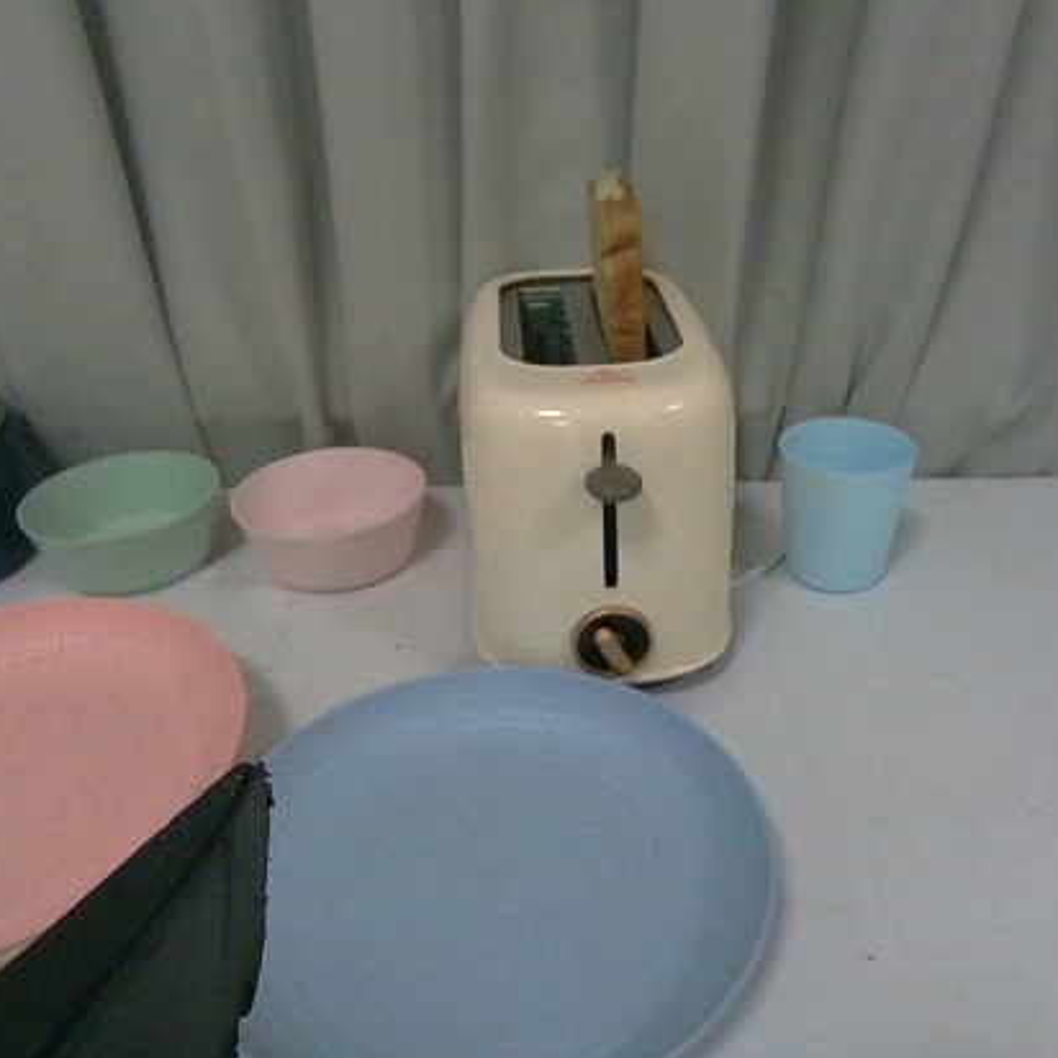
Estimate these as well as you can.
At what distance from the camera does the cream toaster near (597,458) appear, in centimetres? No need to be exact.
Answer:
45 centimetres.
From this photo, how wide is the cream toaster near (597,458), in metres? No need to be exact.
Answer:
Maybe 0.12 metres.
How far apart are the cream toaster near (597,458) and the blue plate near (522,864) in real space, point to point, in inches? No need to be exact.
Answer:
Looks like 7 inches.
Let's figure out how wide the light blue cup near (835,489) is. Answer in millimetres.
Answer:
It's about 64 millimetres across.
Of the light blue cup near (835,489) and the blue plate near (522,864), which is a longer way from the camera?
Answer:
That's the light blue cup.
